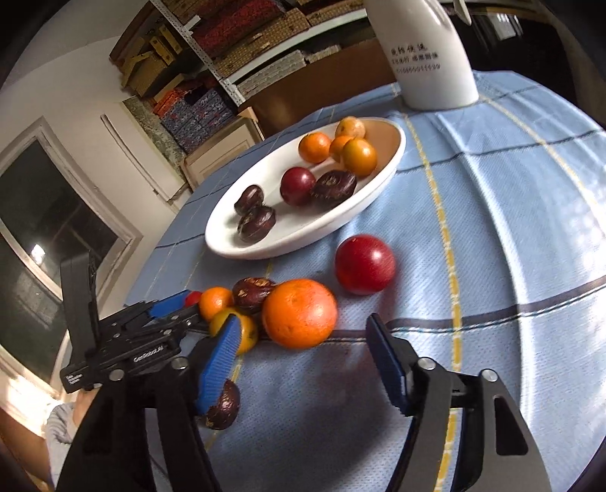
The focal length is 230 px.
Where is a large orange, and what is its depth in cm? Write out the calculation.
Location: (299, 311)
Edge pixels: (261, 317), (337, 311)
Apparent span = sqrt((337 - 261)^2 + (317 - 311)^2) = 76 px
Physical span: about 4.5 cm
Depth = focal length * physical span / apparent span = 230 * 4.5 / 76 = 13.6 cm
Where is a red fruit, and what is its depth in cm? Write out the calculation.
Location: (364, 262)
Edge pixels: (365, 234), (365, 295)
Apparent span = 295 - 234 = 61 px
Physical span: about 3.6 cm
Depth = focal length * physical span / apparent span = 230 * 3.6 / 61 = 13.6 cm
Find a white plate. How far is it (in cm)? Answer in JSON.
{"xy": [297, 233], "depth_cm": 16.1}
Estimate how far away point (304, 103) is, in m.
0.977
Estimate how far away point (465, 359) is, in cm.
9.0
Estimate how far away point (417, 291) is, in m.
0.128
